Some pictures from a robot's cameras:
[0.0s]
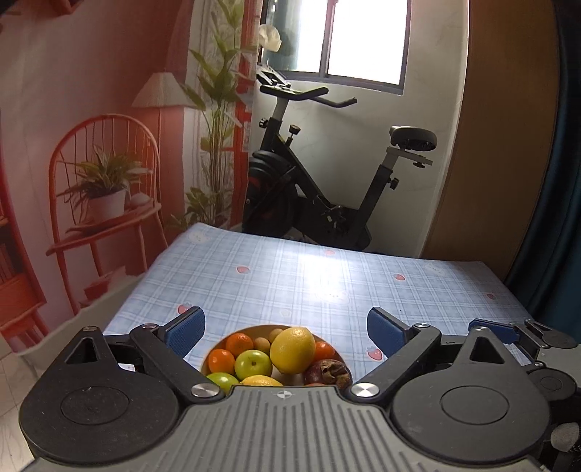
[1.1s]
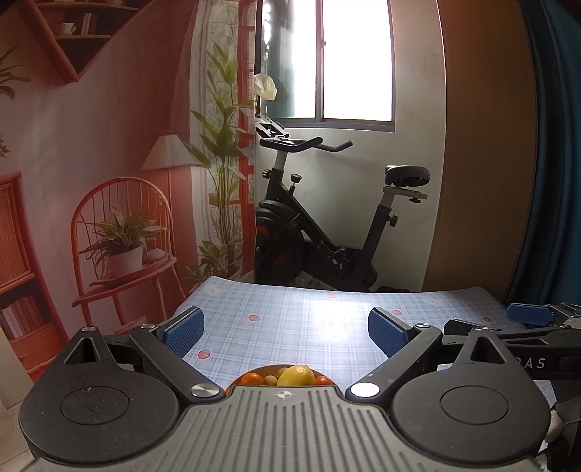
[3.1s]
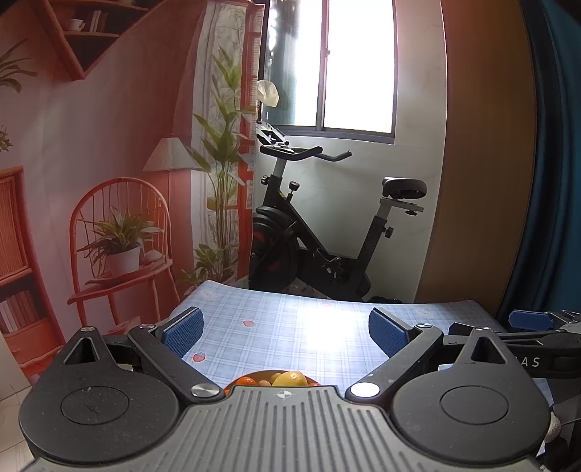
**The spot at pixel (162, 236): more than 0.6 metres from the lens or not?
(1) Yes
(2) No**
1

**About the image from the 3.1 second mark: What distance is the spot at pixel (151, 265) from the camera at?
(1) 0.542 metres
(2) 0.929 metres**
2

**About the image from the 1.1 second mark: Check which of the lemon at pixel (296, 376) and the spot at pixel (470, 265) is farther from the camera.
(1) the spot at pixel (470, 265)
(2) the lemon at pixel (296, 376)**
1

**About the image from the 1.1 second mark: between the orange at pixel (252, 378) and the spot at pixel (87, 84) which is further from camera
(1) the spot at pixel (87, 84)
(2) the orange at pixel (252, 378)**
1

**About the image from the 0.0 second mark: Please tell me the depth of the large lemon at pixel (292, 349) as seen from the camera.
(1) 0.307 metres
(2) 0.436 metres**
1

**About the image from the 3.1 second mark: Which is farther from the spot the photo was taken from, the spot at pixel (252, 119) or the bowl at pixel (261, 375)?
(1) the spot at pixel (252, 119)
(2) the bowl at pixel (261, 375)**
1

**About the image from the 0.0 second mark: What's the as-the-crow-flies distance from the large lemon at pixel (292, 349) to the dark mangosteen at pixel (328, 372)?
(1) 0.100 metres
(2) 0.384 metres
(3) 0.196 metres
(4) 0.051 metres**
4

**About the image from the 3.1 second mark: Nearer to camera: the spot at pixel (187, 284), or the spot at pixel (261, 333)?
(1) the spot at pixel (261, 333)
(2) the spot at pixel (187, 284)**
1

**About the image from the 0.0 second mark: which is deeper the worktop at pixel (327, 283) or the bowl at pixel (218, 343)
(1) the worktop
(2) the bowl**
1

